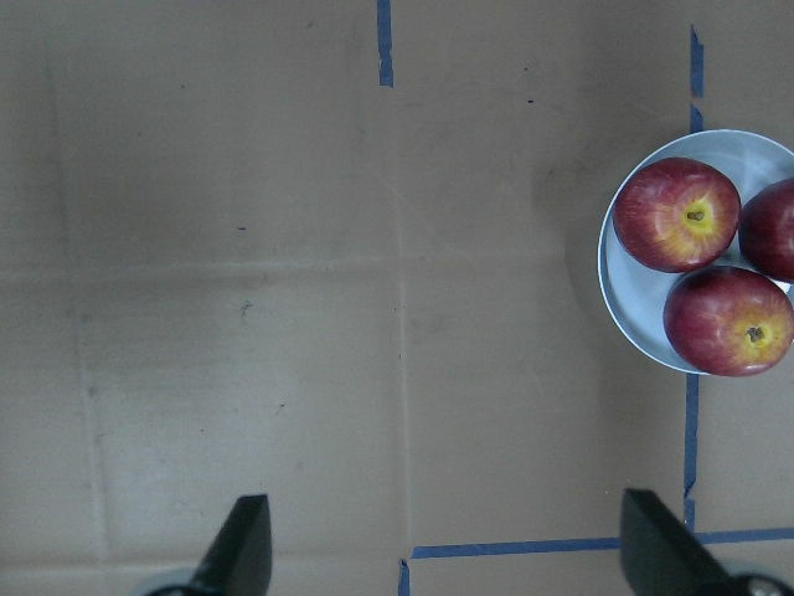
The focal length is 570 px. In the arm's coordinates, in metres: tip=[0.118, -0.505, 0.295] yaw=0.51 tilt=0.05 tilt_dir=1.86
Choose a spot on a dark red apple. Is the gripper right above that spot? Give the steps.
Dark red apple: pixel (767, 214)
Spot straight below the gripper: (413, 354)
Error right in the picture ~ 0.246 m
Error up in the picture ~ 0.100 m
Picture right, in the arm's axes = (cos(yaw), sin(yaw)) = (cos(0.51), sin(0.51)) = (0.873, 0.488)
Picture up, in the arm's axes = (-sin(yaw), cos(yaw)) = (-0.488, 0.873)
Move = error right * picture right + error up * picture up = 0.246 * (0.873, 0.488) + 0.100 * (-0.488, 0.873) = (0.166, 0.207) m
New position = tip + move = (0.118, -0.505) + (0.166, 0.207) = (0.284, -0.298) m
Length of the move = sqrt(0.166**2 + 0.207**2) = 0.265 m
Lined up (within 0.02 m)? 0.265 >= 0.02, so no
